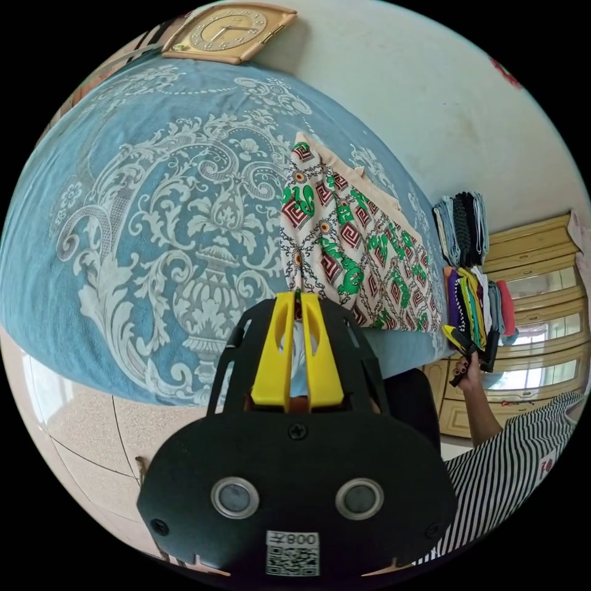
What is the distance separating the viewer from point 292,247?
21.3cm

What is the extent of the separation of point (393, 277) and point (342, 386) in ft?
1.233

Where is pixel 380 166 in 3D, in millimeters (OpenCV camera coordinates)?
(321, -522, 504)

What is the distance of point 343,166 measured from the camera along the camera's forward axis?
0.312 m

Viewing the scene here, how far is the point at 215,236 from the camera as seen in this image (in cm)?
17.9

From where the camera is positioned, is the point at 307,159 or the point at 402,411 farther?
the point at 402,411

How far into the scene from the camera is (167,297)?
0.469 feet

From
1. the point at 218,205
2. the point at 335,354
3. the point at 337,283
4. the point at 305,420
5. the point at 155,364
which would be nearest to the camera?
the point at 305,420

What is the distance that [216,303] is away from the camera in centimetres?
17.0

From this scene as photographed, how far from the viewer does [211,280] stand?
0.171 meters

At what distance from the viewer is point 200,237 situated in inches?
6.63

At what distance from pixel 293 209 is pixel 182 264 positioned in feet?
0.530

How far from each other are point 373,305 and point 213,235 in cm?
26.9

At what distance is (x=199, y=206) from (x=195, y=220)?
0.067ft

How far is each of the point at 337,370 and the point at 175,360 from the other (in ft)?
0.506

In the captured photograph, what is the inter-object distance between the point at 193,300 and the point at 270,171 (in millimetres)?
231

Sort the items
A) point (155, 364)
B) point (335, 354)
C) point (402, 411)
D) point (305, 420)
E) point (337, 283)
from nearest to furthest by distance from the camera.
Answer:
point (305, 420) → point (335, 354) → point (155, 364) → point (337, 283) → point (402, 411)

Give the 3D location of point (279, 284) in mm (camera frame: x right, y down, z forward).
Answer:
(-23, -21, 216)

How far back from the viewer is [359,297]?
0.262 m

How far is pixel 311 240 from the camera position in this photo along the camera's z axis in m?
0.225

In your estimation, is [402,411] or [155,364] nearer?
[155,364]

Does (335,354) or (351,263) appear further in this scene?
(351,263)

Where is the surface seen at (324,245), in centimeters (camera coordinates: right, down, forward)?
(3.9, -8.1, 24.0)
